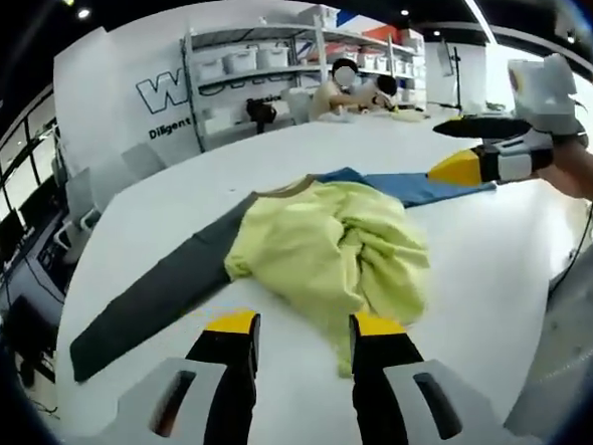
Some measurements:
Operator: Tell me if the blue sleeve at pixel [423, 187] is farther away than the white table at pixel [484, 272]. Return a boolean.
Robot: True
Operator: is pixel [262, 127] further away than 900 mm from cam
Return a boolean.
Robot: True
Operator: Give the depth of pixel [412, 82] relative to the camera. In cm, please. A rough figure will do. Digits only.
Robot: 336
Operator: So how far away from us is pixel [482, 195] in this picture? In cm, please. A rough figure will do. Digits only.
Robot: 31
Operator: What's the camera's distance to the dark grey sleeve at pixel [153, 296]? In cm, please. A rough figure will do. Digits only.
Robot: 23
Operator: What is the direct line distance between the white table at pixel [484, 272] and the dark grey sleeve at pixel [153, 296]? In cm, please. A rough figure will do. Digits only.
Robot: 43
